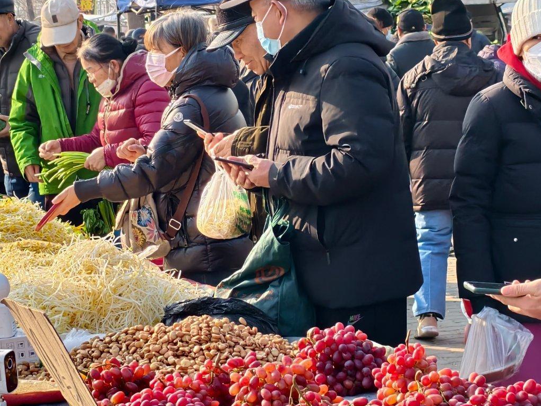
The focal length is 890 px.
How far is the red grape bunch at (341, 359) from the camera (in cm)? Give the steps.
Edges: (297, 355), (386, 355)
Real span ≈ 24.2 cm
Apparent span = 386 − 297 = 89 px
Depth = focal length × real span ÷ apparent span = 890 × 24.2 ÷ 89 = 242.0 cm
